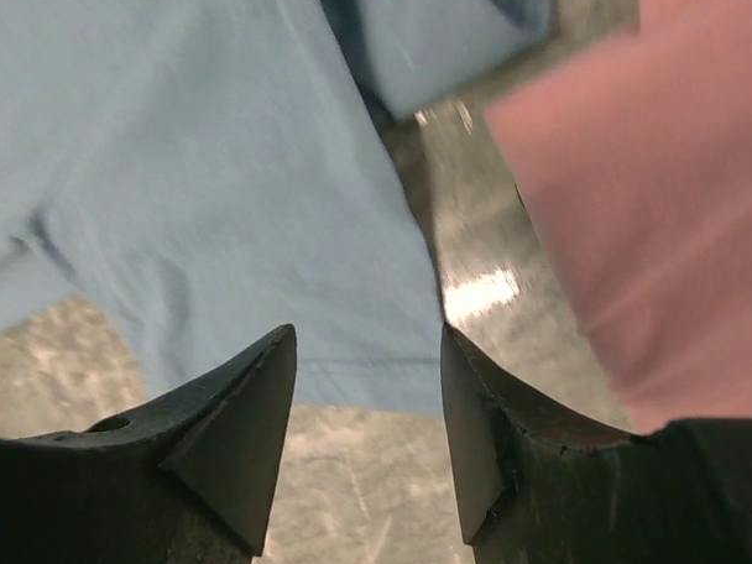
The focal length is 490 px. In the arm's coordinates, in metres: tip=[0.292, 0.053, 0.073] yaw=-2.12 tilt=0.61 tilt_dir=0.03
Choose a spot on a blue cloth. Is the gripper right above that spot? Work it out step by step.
Blue cloth: at (184, 168)
Where the gripper would land: (426, 271)
Error right in the image ≈ -0.118 m
Error up in the image ≈ 0.038 m
Image right, in the arm's axes = (cos(yaw), sin(yaw)) = (cos(-2.12), sin(-2.12)) = (-0.522, -0.853)
Image up, in the arm's axes = (-sin(yaw), cos(yaw)) = (0.853, -0.522)
Move = error right × image right + error up × image up = -0.118 × (-0.522, -0.853) + 0.038 × (0.853, -0.522) = (0.094, 0.081) m
New position = tip + move = (0.292, 0.053) + (0.094, 0.081) = (0.386, 0.134) m
Length of the move = √(0.094² + 0.081²) = 0.124 m
Lined up (within 0.02 m)? 0.124 ≥ 0.02, so no
